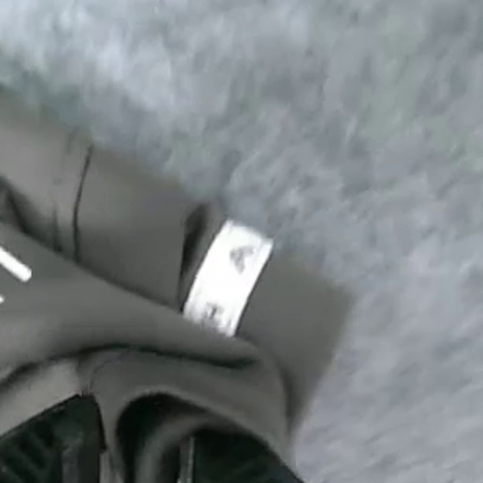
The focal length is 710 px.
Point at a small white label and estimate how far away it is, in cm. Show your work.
Position in the image: (238, 254)
Endpoints: (205, 326), (249, 228)
Size in the image = √((249 − 205)² + (326 − 228)²) = 107 px
Physical size ≈ 2.1 cm
Depth = focal length × physical size / size in the image = 710 × 2.1 / 107 = 13.9 cm
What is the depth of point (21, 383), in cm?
13.7
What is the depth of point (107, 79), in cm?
13.3
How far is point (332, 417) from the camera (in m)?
0.163
